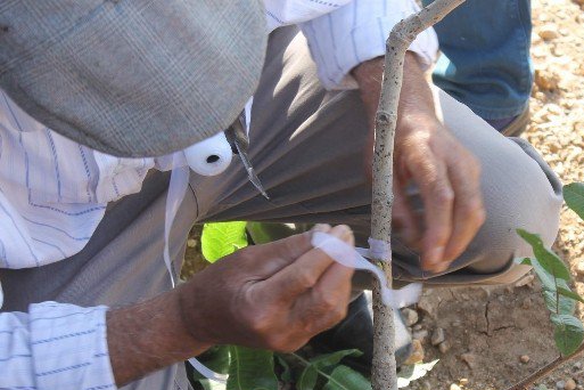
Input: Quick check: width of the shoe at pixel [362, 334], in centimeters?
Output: 10.1 cm
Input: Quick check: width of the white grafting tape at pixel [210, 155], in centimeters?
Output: 4.3 cm
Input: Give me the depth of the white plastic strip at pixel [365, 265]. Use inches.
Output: 51.7 in
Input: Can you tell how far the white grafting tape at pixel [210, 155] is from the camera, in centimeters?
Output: 139.6 cm
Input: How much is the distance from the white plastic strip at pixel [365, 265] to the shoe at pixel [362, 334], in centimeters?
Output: 55.0 cm
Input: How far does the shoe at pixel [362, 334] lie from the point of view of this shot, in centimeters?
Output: 185.5 cm
